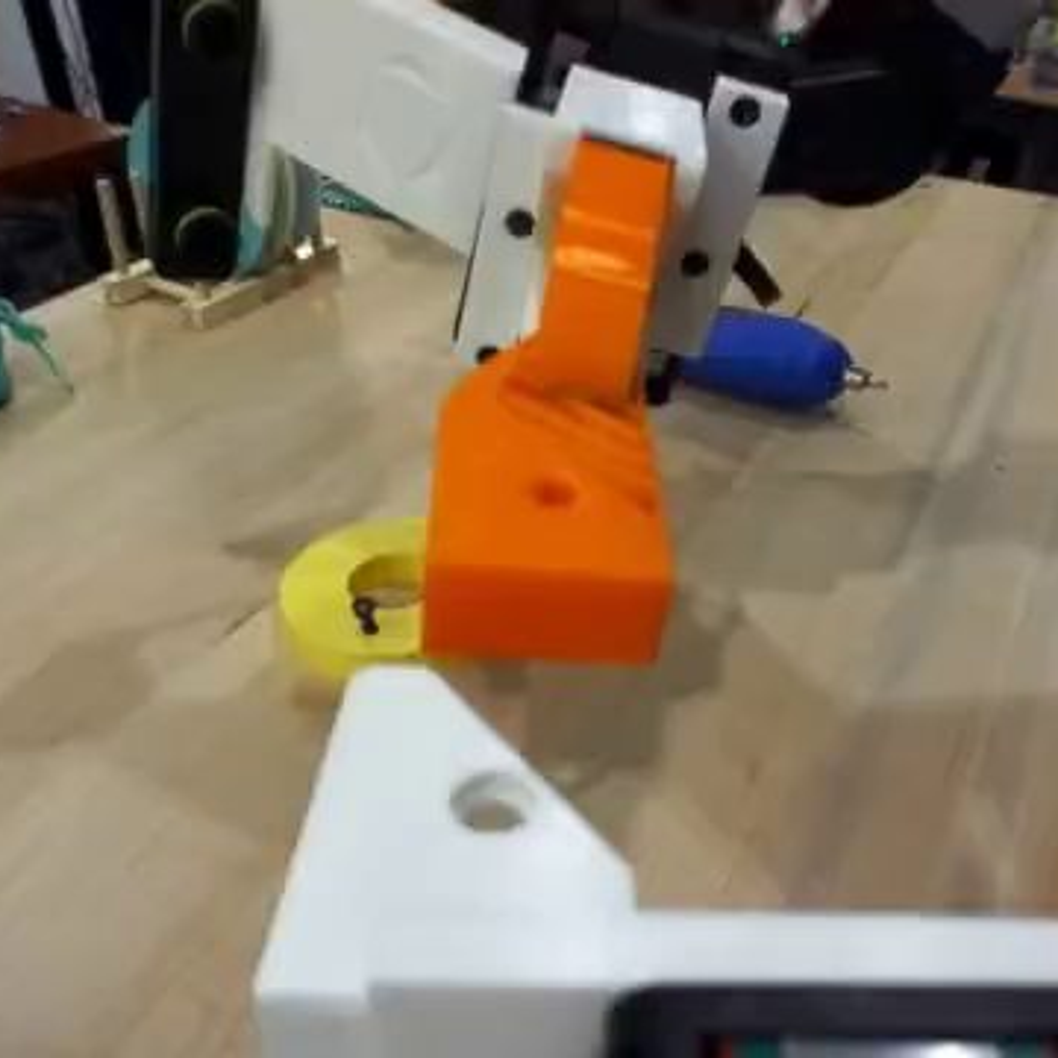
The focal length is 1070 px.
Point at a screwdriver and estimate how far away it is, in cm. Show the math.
Position in the image: (762, 362)
Endpoints: (776, 410), (796, 318)
Size in the image = √((796 − 776)² + (410 − 318)²) = 94 px
True size ≈ 5.0 cm
Depth = focal length × true size / size in the image = 1070 × 5.0 / 94 = 56.9 cm
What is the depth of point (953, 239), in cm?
80.5
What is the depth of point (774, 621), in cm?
44.0
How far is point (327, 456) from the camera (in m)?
0.531
